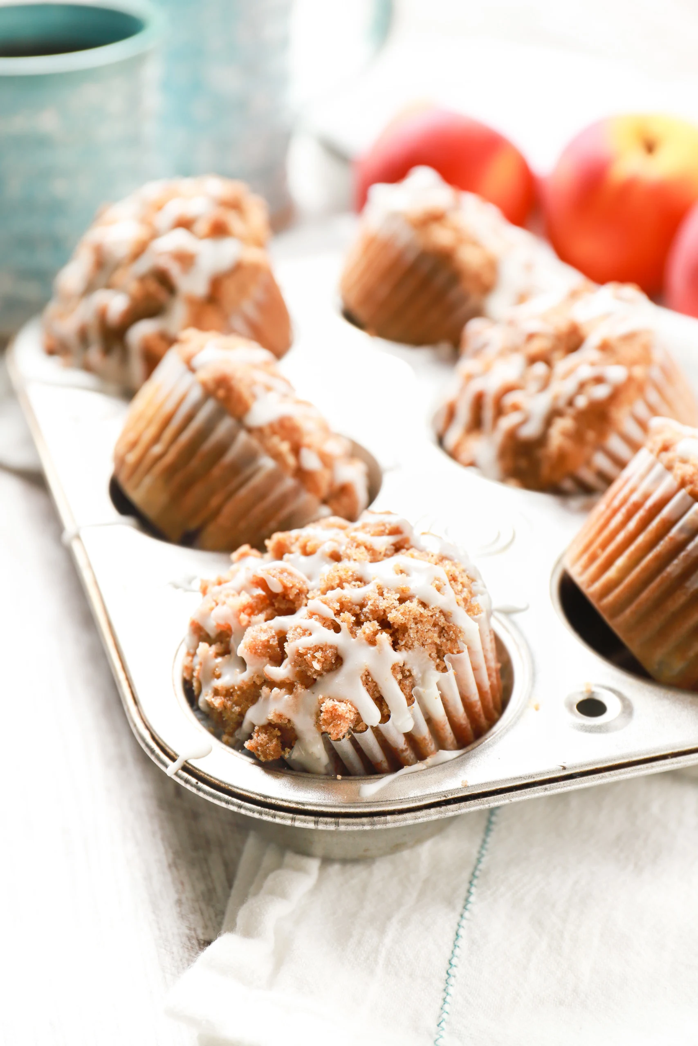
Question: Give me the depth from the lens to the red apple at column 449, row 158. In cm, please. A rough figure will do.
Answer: About 65 centimeters.

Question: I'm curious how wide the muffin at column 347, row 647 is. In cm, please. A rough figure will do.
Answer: About 7 centimeters.

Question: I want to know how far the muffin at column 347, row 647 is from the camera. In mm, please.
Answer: About 407 millimeters.

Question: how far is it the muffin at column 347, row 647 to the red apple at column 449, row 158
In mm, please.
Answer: About 293 millimeters.

